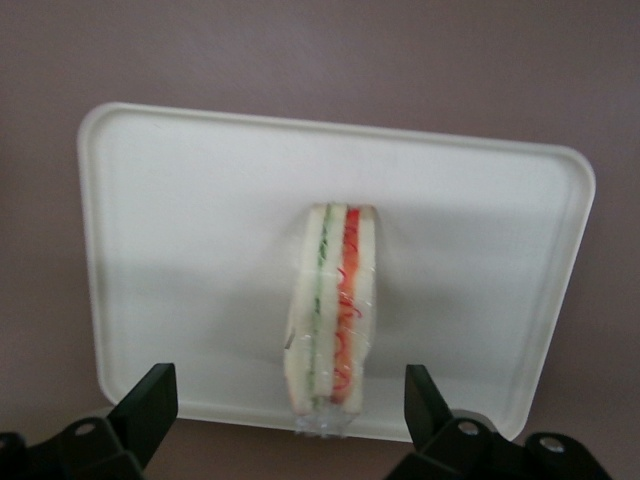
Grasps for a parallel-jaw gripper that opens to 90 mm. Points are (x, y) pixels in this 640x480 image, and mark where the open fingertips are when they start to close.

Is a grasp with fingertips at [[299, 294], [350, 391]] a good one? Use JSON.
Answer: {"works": false, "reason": "finger_hits_object"}

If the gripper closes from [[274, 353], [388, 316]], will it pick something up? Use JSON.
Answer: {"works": true}

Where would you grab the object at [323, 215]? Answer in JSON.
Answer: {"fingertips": [[273, 322], [382, 335]]}

